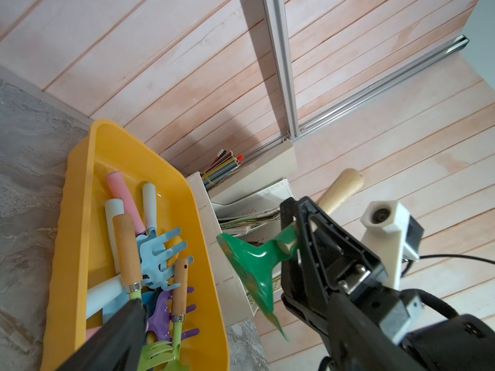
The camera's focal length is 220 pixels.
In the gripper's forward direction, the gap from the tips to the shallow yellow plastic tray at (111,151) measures 10 inches.
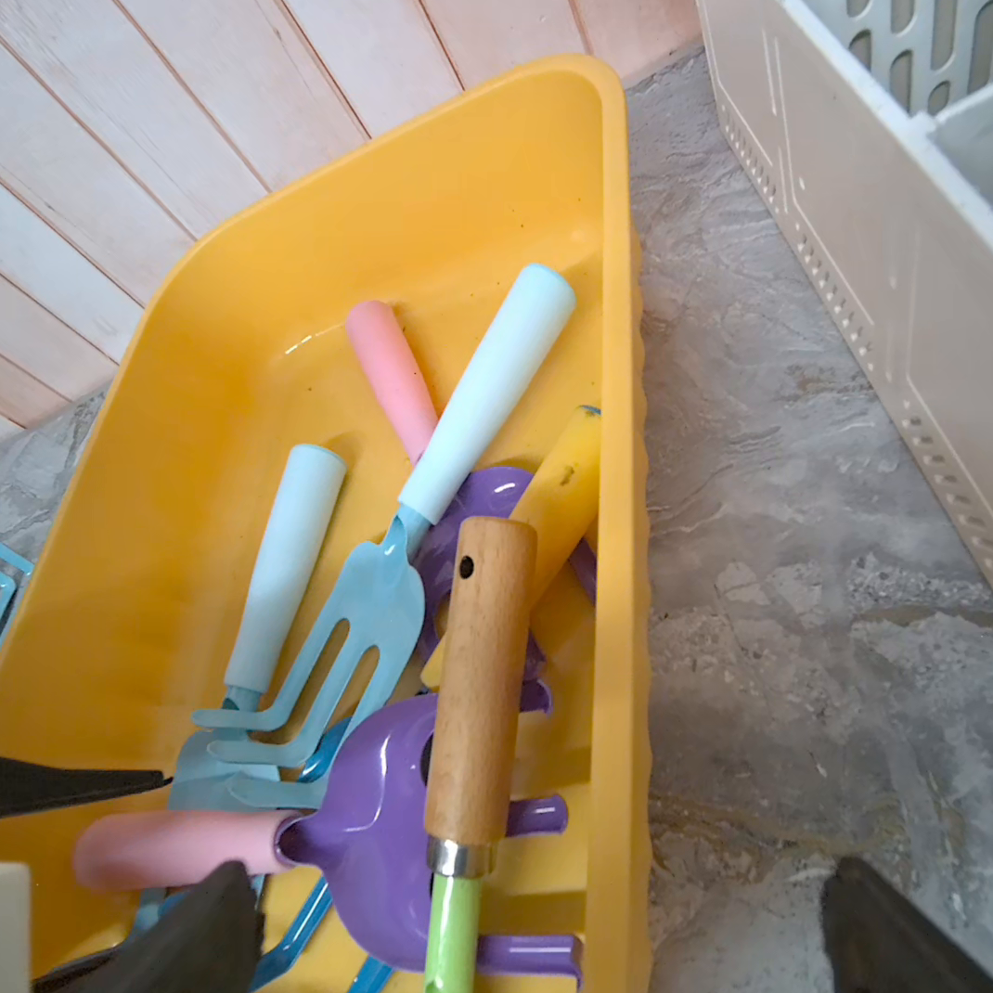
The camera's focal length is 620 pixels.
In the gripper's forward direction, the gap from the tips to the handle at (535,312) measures 8 inches.
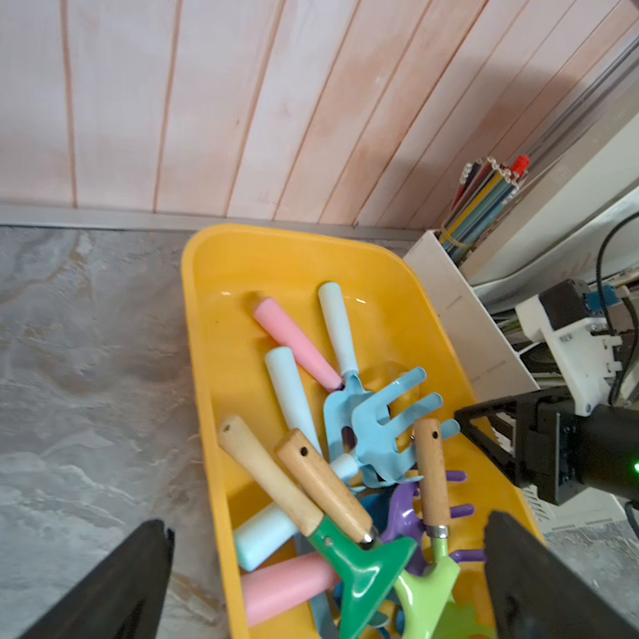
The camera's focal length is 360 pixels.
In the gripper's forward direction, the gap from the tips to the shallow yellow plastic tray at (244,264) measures 9 inches.
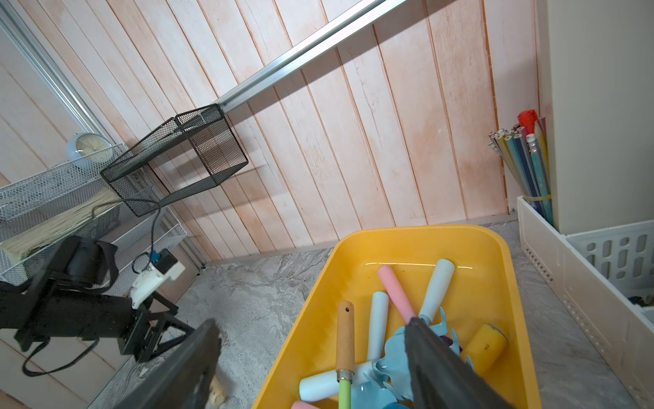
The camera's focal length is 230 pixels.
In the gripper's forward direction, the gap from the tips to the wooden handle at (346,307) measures 6 inches.
